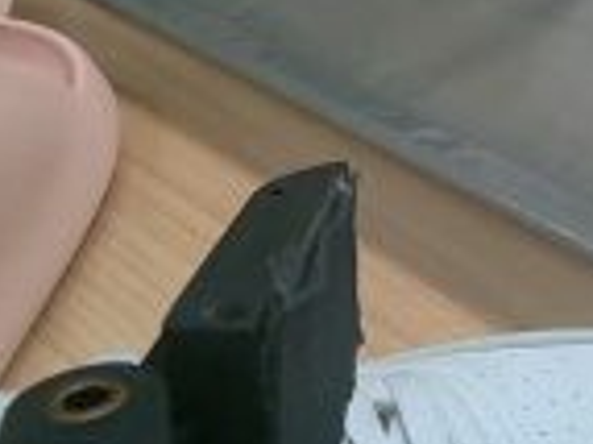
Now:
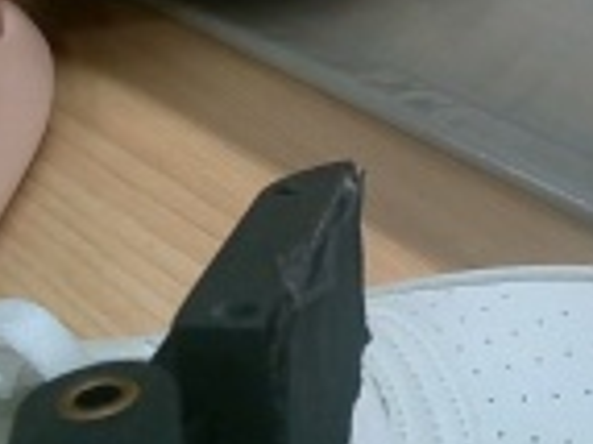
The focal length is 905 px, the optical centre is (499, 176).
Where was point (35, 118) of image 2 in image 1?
[103, 164]
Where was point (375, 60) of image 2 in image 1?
[426, 117]
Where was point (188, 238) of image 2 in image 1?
hidden
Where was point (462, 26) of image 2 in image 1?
[509, 86]
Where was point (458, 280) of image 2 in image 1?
[519, 341]
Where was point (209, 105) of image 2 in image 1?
[267, 157]
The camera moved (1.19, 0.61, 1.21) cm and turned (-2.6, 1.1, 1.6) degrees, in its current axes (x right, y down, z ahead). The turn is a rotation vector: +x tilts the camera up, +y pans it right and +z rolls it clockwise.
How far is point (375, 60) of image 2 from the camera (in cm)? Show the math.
In image 1: (426, 117)
Lens distortion: small
With the camera's turn undone = (426, 117) rotated by (2.6, -1.1, -1.6) degrees = (406, 78)
Shift in x = 406 - 375 = 31 px
Pixels from centre = 406 - 499 = -93 px
Depth = (focal length · move right - pixels from centre · move ahead) / shift = (905 · 1.19 - (-93) · 1.21) / 31 = (1076.95 - (-112.53)) / 31 = 1189.48 / 31 = 38.4 cm
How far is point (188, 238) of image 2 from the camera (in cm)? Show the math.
In image 1: hidden, so can't triangulate
Depth by eye ≈ 30.3 cm
